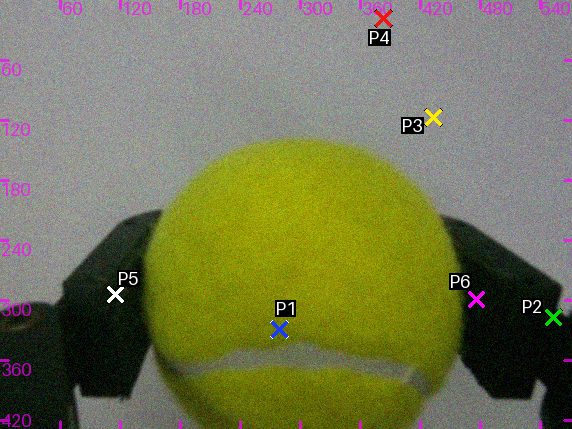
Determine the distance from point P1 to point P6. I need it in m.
0.044
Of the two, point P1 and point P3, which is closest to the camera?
point P1
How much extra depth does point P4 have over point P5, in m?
0.125
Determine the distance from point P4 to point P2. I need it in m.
0.164
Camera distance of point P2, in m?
0.072
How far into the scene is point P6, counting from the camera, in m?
0.081
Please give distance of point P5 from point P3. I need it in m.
0.152
